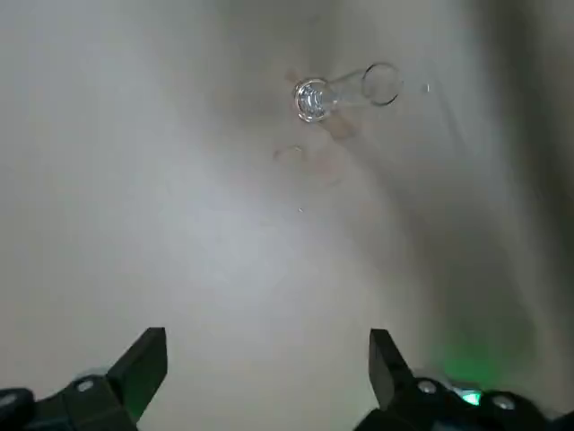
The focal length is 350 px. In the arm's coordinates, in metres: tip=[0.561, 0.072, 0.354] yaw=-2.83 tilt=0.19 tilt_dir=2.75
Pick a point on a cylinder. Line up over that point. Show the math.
Cylinder: at (314, 97)
Where the gripper would land: (249, 194)
Gap right in the image ≈ 0.091 m
Gap up in the image ≈ 0.132 m
Image right, in the arm's axes = (cos(yaw), sin(yaw)) = (cos(-2.83), sin(-2.83)) = (-0.952, -0.307)
Image up, in the arm's axes = (-sin(yaw), cos(yaw)) = (0.307, -0.952)
Move = gap right × image right + gap up × image up = 0.091 × (-0.952, -0.307) + 0.132 × (0.307, -0.952) = (-0.046, -0.154) m
Target = tip + move = (0.561, 0.072) + (-0.046, -0.154) = (0.515, -0.082) m
Distance to move = √((-0.046)² + (-0.154)²) = 0.161 m
Lined up before moving (within 0.02 m)? 0.161 ≥ 0.02, so no
